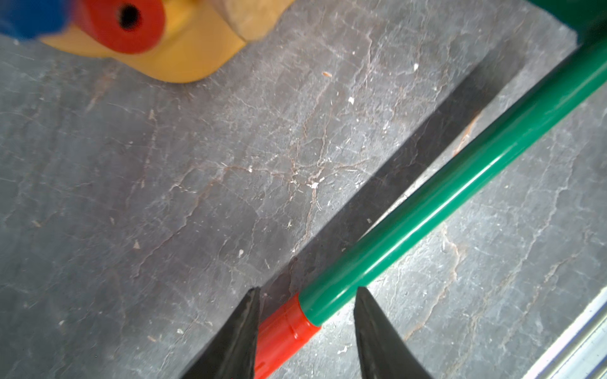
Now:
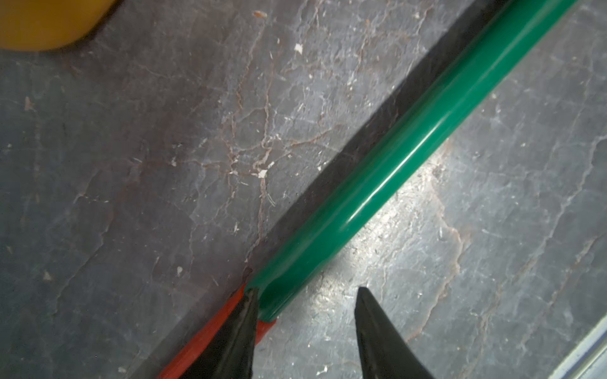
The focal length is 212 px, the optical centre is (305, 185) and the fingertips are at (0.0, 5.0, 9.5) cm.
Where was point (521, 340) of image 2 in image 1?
[502, 341]
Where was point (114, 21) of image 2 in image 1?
[225, 66]
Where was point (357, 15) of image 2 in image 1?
[394, 83]
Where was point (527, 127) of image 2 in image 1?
[509, 174]
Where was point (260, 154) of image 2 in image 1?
[315, 170]
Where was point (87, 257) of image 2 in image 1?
[171, 234]
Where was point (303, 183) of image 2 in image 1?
[343, 196]
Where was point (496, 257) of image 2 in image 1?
[484, 270]
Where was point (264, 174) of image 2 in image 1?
[316, 186]
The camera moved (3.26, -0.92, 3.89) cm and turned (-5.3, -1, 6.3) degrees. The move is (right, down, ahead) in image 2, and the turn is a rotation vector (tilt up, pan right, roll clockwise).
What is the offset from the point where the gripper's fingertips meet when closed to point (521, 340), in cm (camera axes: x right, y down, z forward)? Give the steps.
Same point in image 1: (502, 341)
Lens distortion: small
Corrected for the turn = (502, 341) rotated by (5.3, 1, -6.3) degrees = (512, 294)
Parallax in y = 294 − 340 = -46 px
Pixels from centre = 294 − 185 = 109 px
Depth = (focal length × move down − pixels from centre × move ahead) ÷ parallax = (212 × (-0.92) − 109 × 3.89) ÷ (-46) = (-195.04 − 424.01) ÷ (-46) = -619.05 ÷ (-46) = 13.5 cm
Right of the camera ≈ 13.8 cm
Down from the camera ≈ 9.3 cm
From the fingertips = (right, down, depth) − fingertips = (13.8, 9.3, 13.5) − (0.0, 5.0, 9.5) = (13.8, 4.3, 4.0) cm
If I closed now, would that point be between the fingertips? no
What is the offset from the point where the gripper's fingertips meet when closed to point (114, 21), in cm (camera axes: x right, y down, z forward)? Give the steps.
Same point in image 1: (225, 66)
Lens distortion: small
Corrected for the turn = (225, 66) rotated by (5.3, 1, -6.3) degrees = (211, 50)
Parallax in x = 211 − 114 = 97 px
Pixels from centre = 211 − 305 = -94 px
Depth = (focal length × move right − pixels from centre × move ahead) ÷ parallax = (212 × 3.26 − (-94) × 3.89) ÷ 97 = (691.12 − (-365.66)) ÷ 97 = 1056.78 ÷ 97 = 10.9 cm
Right of the camera ≈ -9.9 cm
Down from the camera ≈ -7.9 cm
From the fingertips = (right, down, depth) − fingertips = (-9.9, -7.9, 10.9) − (0.0, 5.0, 9.5) = (-9.9, -12.9, 1.4) cm
If I closed now, would that point be between the fingertips? no
